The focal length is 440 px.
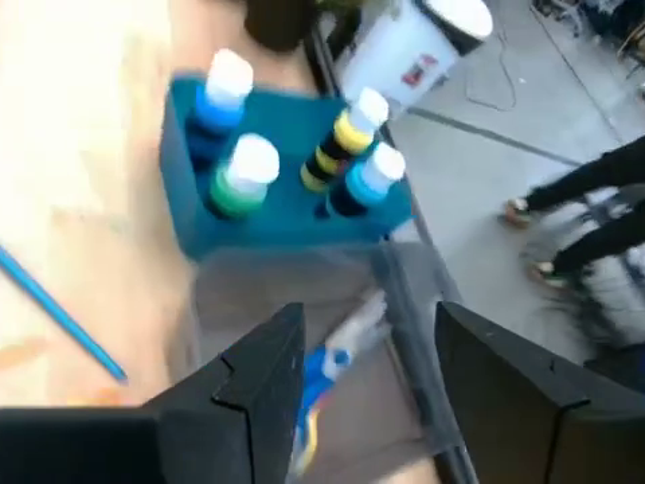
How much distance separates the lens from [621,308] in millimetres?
2325

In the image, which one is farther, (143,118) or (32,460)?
(143,118)

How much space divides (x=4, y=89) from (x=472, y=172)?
2342 mm

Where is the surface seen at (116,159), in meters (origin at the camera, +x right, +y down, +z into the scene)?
(-0.149, -0.060, 0.314)

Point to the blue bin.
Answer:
(285,175)

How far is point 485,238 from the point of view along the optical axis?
211.9 centimetres

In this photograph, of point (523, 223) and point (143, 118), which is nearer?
point (143, 118)

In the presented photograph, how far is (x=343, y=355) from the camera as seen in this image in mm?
322

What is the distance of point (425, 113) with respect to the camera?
2.417 m

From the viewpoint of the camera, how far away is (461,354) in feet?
0.293

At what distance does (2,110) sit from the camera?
0.287 m

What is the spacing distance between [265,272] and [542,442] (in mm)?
282

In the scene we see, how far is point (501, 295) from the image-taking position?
196.2cm

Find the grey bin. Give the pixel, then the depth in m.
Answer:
(339, 350), 0.324 m

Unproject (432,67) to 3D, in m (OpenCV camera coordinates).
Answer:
(0.484, -0.768, 1.914)

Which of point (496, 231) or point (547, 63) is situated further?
point (547, 63)

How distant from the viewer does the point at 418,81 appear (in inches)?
77.94

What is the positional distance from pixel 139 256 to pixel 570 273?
2294 millimetres

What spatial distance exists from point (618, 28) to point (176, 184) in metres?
6.559
